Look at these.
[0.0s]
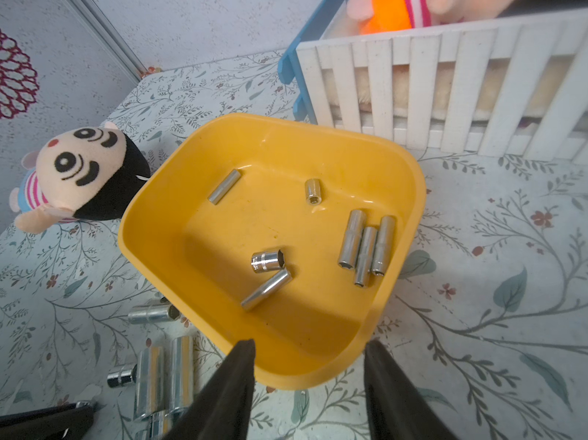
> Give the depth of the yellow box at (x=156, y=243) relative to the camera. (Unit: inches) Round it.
10
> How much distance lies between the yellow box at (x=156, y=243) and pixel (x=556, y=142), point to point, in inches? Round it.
14
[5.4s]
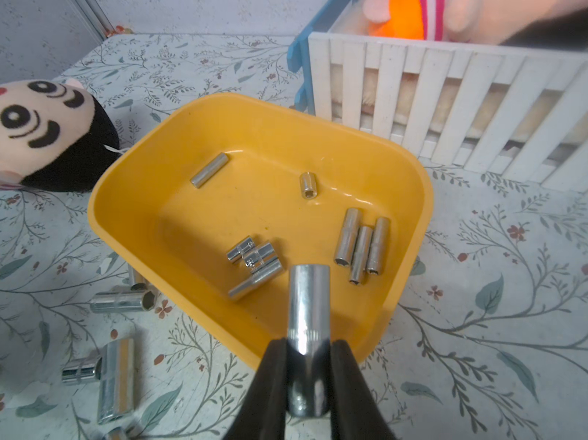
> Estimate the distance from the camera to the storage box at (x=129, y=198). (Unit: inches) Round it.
9
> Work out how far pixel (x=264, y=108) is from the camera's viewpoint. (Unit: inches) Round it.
9
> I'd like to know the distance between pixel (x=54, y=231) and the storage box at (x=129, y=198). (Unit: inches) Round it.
5
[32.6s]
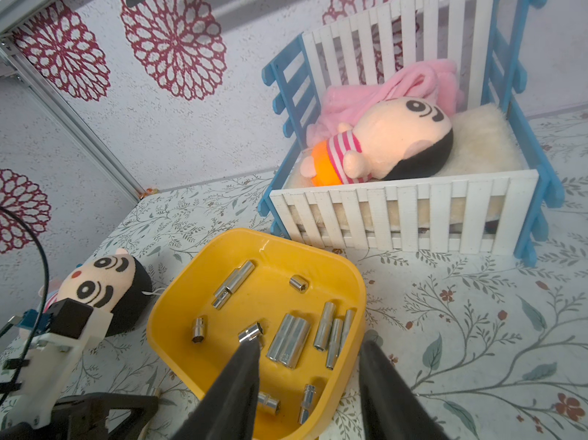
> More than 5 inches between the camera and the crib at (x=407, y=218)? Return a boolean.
true
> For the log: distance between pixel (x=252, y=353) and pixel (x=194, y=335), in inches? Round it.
11
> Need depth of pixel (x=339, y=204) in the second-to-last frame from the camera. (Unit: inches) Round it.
9
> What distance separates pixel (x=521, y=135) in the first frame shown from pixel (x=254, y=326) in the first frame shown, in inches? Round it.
10
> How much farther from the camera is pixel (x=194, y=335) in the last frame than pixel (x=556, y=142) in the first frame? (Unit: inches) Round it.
6
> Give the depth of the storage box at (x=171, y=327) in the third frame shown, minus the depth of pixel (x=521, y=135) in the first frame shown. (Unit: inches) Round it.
6
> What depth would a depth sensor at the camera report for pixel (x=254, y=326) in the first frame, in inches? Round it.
8
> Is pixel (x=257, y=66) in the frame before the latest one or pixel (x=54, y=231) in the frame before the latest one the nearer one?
pixel (x=54, y=231) in the frame before the latest one
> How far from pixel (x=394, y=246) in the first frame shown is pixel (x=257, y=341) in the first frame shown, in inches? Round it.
5
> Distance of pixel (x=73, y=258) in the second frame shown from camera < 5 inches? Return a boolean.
false
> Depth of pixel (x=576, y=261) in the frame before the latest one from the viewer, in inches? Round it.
7
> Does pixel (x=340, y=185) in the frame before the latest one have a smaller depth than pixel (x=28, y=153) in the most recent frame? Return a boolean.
true
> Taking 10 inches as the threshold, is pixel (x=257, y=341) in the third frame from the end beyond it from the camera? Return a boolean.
false
